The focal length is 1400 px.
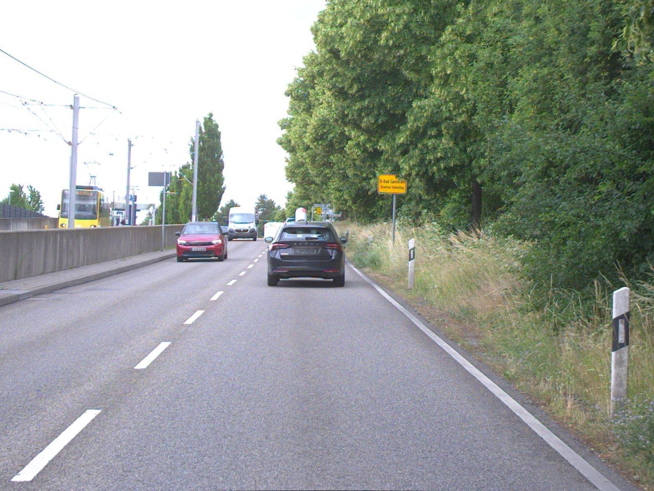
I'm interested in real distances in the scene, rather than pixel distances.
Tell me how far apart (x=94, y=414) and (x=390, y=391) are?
2.97 m

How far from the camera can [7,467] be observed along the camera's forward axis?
8.66 meters

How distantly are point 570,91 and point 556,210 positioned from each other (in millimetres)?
1635

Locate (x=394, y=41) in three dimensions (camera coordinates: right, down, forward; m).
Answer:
(1.04, -3.14, 21.68)

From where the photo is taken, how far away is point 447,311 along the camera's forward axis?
935 inches

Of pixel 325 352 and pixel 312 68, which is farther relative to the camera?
pixel 312 68

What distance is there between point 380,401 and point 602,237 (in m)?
4.95

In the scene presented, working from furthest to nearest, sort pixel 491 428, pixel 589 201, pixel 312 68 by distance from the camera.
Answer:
pixel 312 68 > pixel 589 201 > pixel 491 428

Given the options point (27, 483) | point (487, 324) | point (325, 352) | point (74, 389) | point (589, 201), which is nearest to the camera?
point (27, 483)

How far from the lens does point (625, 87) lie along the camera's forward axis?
15.5 meters

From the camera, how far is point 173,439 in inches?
386

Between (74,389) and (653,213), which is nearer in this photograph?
(74,389)

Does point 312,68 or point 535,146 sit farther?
point 312,68

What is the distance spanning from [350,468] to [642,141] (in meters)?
8.46

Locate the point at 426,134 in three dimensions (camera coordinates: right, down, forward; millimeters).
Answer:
(2459, -2707, 34408)

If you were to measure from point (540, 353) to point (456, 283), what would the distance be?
10.6 meters

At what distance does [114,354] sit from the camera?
51.8ft

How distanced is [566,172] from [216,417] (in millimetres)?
8499

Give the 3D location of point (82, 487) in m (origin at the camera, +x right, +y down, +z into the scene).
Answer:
(-1.40, 1.37, 8.01)

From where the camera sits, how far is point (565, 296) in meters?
18.4

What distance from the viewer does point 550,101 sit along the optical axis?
18027 mm

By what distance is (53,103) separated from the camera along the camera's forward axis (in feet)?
216

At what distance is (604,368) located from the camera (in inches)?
510
